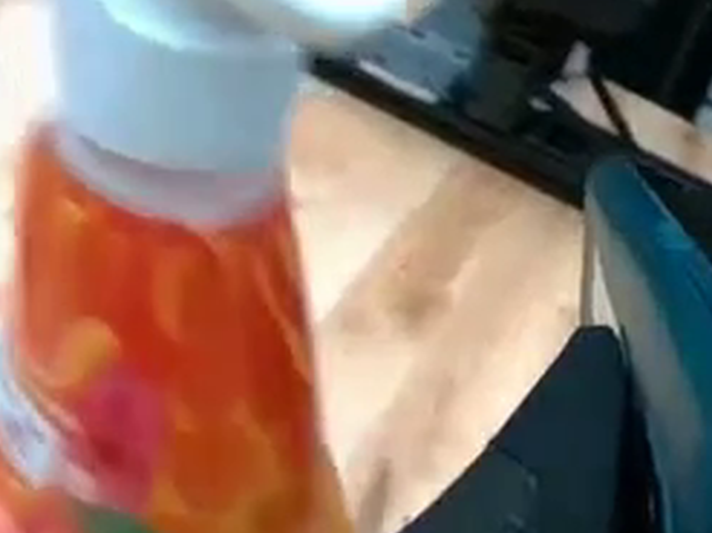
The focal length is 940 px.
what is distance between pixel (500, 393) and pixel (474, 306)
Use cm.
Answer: About 5.9 centimetres, straight-line.
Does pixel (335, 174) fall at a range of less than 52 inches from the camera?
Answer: yes
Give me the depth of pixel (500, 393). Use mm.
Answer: Looks like 448 millimetres.
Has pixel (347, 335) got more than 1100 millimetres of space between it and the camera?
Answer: no
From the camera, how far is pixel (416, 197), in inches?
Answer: 21.5 inches.
